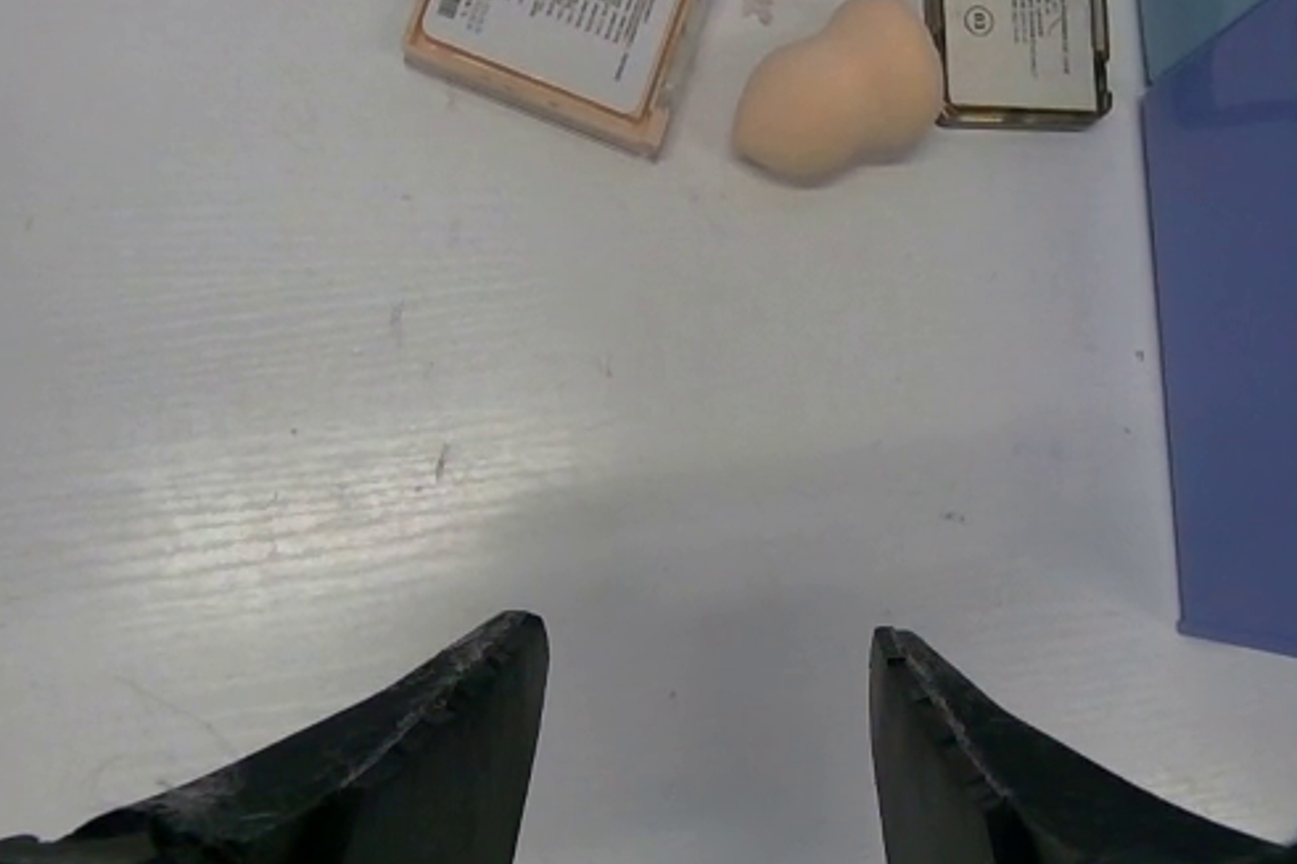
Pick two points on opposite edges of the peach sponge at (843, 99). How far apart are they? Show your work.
Actual size ~ 5.5 cm
Edge pixels: (750, 163), (931, 39)
Size in pixels = sqrt((931 - 750)**2 + (163 - 39)**2) = 219 px
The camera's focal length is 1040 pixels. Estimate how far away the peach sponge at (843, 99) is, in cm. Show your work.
Distance = focal length * actual size / size in pixels = 1040 * 5.5 / 219 = 26.1 cm
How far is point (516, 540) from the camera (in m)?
0.276
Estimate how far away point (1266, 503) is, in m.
0.271
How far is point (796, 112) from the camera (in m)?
0.264
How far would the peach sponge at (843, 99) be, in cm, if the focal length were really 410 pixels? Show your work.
Distance = focal length * actual size / size in pixels = 410 * 5.5 / 219 = 10.3 cm
